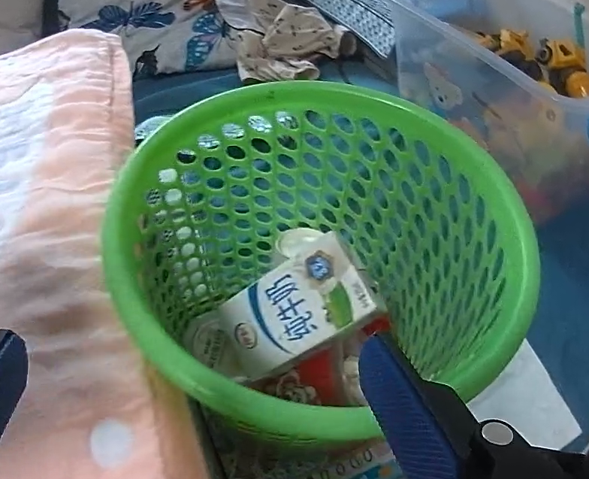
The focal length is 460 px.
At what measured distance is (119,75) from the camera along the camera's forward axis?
44.5cm

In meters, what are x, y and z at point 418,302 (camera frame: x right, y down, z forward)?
(0.113, 0.057, 0.405)

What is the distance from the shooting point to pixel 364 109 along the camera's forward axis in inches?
14.12

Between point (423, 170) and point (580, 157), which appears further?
point (580, 157)

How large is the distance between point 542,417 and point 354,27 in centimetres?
85.3

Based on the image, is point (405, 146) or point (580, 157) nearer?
point (405, 146)

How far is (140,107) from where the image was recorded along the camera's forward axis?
936mm

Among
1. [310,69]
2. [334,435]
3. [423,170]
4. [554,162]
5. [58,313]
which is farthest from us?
[310,69]

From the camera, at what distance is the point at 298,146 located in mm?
387

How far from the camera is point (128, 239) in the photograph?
249mm

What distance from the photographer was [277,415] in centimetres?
18.8

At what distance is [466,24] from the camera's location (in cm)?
82.4

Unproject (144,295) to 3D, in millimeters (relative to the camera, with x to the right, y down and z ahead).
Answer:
(-79, 31, 237)

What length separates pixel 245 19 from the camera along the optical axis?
1019 mm

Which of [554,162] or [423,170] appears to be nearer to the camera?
[423,170]

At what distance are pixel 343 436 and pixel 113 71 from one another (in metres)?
0.43

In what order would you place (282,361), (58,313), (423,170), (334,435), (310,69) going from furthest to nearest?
(310,69) → (423,170) → (282,361) → (58,313) → (334,435)

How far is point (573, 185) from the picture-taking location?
0.63 meters

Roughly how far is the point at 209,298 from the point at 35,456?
27.1 centimetres

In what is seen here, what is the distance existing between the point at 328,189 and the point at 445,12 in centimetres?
60.1

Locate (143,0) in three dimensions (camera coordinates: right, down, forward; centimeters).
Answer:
(-36.1, -61.0, 102.1)

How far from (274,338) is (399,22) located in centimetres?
63.7

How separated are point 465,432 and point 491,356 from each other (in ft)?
0.49
